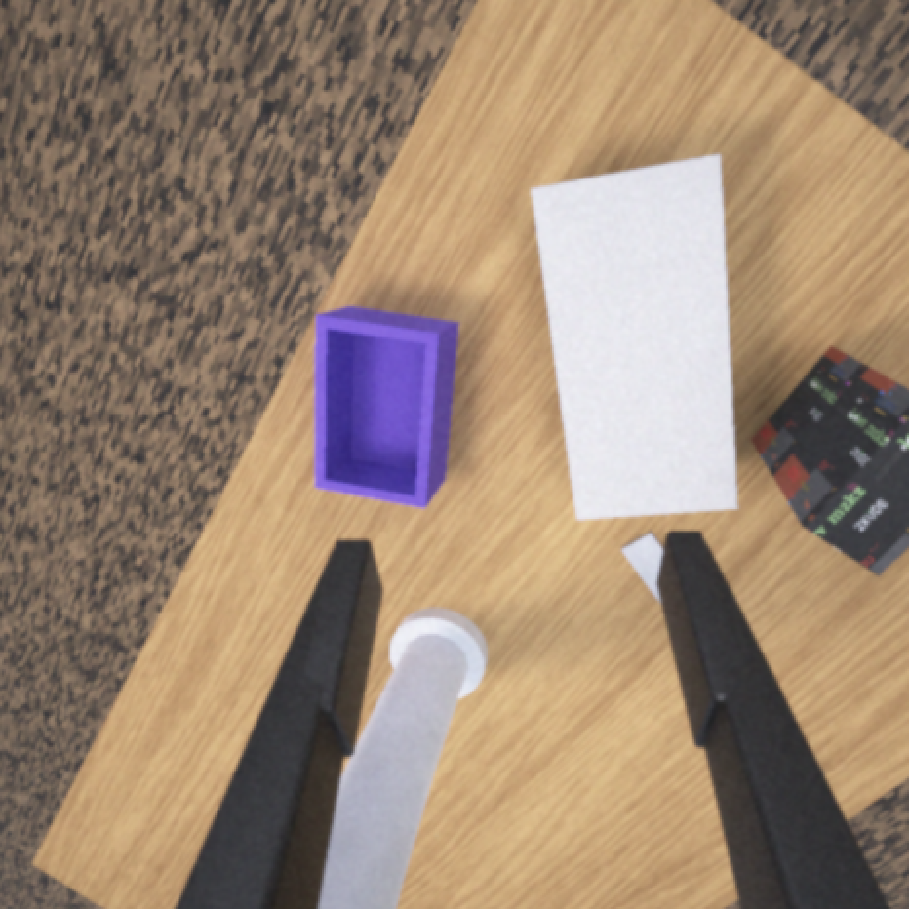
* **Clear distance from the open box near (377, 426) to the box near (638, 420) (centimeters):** 8
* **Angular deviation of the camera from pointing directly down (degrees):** 25
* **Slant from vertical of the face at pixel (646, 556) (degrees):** 90
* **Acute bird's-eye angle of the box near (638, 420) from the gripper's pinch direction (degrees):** 82
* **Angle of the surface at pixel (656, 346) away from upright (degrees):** 90
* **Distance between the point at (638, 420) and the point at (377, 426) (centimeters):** 22
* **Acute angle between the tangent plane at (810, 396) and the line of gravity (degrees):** 0
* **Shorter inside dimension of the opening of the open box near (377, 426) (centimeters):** 7
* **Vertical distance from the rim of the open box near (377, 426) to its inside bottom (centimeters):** 5
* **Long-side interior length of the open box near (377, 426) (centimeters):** 12
